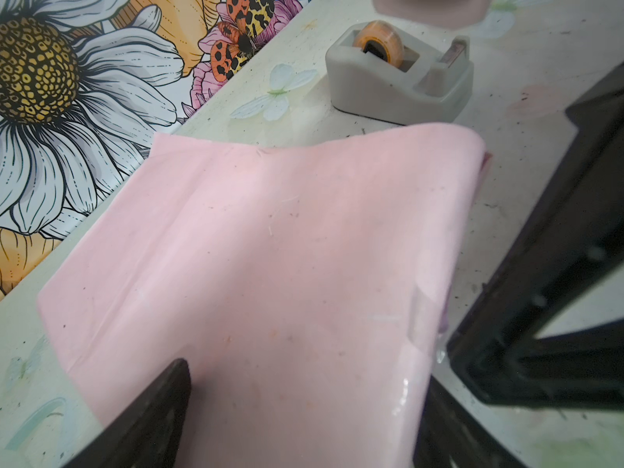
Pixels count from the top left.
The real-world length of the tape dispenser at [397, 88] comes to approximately 4.8 in.
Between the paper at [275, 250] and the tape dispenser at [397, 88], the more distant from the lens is the tape dispenser.
